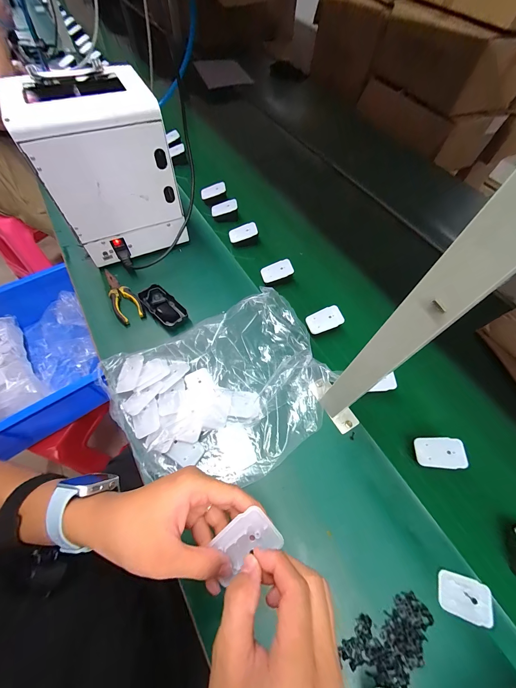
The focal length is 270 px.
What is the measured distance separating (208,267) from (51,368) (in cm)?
51.7

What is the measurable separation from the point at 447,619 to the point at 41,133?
2.783ft

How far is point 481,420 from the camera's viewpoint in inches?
18.91

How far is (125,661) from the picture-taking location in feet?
0.96

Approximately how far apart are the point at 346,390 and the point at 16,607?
1.434 ft

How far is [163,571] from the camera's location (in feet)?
0.68

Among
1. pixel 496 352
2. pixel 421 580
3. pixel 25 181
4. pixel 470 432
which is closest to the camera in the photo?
pixel 421 580

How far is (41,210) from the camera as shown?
3.329ft

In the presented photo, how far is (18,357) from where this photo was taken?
2.242 feet

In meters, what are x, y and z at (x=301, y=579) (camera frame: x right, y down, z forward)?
(0.031, 0.166, 0.188)

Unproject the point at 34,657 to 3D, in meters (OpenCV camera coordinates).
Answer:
(-0.221, 0.310, 0.263)

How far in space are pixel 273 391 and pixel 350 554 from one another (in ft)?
0.83

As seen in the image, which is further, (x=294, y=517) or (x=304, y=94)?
(x=304, y=94)

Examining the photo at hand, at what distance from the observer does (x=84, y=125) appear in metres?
0.39

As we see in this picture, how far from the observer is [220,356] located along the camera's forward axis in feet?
1.62

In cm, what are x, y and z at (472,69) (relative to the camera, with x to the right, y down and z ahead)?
(79.0, -101.1, 98.0)

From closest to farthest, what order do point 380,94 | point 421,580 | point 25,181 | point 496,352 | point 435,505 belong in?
point 421,580 < point 435,505 < point 496,352 < point 25,181 < point 380,94

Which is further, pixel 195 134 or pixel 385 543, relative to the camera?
pixel 195 134

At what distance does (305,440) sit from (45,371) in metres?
0.73

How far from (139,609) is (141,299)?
18.94 inches

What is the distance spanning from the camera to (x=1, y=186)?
0.96 m

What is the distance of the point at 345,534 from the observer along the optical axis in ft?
1.23

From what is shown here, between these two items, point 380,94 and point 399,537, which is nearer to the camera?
point 399,537
